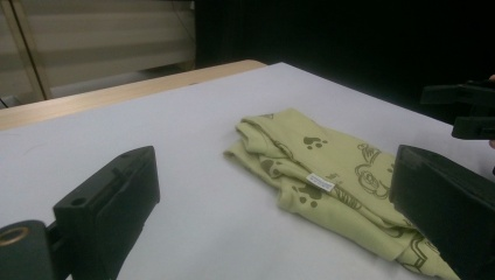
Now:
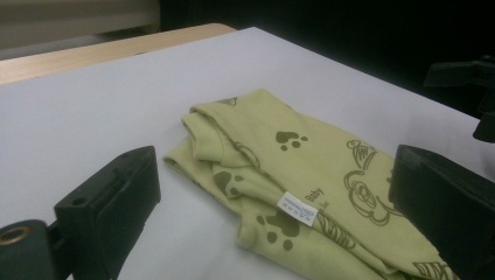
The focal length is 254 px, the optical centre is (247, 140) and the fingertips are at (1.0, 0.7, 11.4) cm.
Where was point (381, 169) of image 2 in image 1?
[383, 163]
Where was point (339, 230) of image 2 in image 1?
[349, 197]
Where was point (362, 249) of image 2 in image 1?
[366, 210]
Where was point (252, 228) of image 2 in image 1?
[289, 192]
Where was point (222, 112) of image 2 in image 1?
[264, 122]
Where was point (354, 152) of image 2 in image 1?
[363, 152]
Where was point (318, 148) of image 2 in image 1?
[335, 148]
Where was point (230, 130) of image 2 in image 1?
[271, 133]
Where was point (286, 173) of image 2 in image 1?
[312, 162]
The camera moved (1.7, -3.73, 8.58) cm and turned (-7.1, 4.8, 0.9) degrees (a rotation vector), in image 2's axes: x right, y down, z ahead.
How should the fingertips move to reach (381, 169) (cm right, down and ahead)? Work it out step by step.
Match in image 1: (383, 163)
Lens distortion: small
Corrected for the turn = (383, 163) rotated by (7.1, -4.8, -0.9) degrees = (356, 129)
Disparity in y = 129 − 169 = -40 px
Pixels from centre = 129 − 140 = -11 px
Depth = (focal length × move down − pixels from centre × move ahead) / disparity = (254 × (-3.73) − (-11) × 8.58) / (-40) = (-947.42 − (-94.38)) / (-40) = -853.04 / (-40) = 21.3 cm
Right of the camera = (x − centre x) × depth / focal length = (381 − 247) × 21.3 / 254 = 11.2 cm
Down from the camera = (y − centre y) × depth / focal length = (169 − 140) × 21.3 / 254 = 2.4 cm
From the fingertips = (right, down, depth) − fingertips = (11.2, 2.4, 21.3) − (1.0, 0.7, 11.4) = (10.2, 1.7, 9.9) cm
Would closing now pinch that exact spot? no
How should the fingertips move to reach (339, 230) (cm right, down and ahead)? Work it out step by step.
Match in image 1: (349, 197)
Lens distortion: small
Corrected for the turn = (349, 197) rotated by (7.1, -4.8, -0.9) degrees = (324, 162)
Disparity in y = 162 − 230 = -68 px
Pixels from centre = 162 − 140 = 22 px
Depth = (focal length × move down − pixels from centre × move ahead) / disparity = (254 × (-3.73) − 22 × 8.58) / (-68) = (-947.42 − 188.76) / (-68) = -1136.18 / (-68) = 16.7 cm
Right of the camera = (x − centre x) × depth / focal length = (339 − 247) × 16.7 / 254 = 6.0 cm
Down from the camera = (y − centre y) × depth / focal length = (230 − 140) × 16.7 / 254 = 5.9 cm
From the fingertips = (right, down, depth) − fingertips = (6.0, 5.9, 16.7) − (1.0, 0.7, 11.4) = (5.0, 5.2, 5.3) cm
Would closing now pinch that exact spot? no
